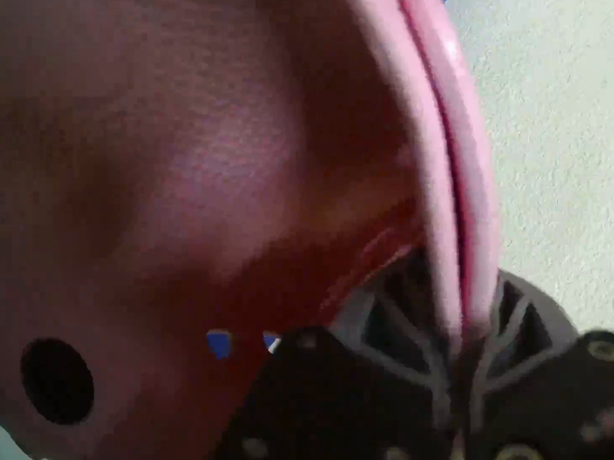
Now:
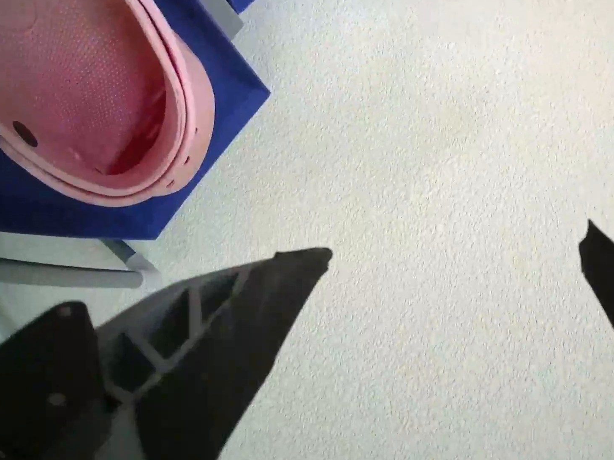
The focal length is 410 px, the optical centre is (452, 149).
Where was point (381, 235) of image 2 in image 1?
hidden
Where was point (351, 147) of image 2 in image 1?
[506, 250]
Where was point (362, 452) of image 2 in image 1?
out of view
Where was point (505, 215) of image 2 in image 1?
out of view
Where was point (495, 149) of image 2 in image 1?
out of view
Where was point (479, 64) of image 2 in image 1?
out of view
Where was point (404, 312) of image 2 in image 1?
out of view
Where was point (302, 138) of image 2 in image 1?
hidden
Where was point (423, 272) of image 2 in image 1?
hidden
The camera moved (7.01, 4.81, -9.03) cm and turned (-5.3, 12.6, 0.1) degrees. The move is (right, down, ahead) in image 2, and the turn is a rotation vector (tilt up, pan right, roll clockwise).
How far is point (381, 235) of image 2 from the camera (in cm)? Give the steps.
In image 1: hidden, so can't triangulate
Depth by eye ≈ 37.2 cm
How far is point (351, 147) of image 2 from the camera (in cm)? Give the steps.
In image 1: (506, 250)
Lens distortion: small
With the camera's turn undone = (506, 250) rotated by (5.3, -12.6, -0.1) degrees = (415, 210)
Shift in x = 415 - 351 = 64 px
Pixels from centre = 415 - 452 = -37 px
Depth = (focal length * move right - pixels from centre * move ahead) / shift = (410 * 7.01 - (-37) * (-9.03)) / 64 = (2874.1 - 334.11) / 64 = 2539.99 / 64 = 39.7 cm
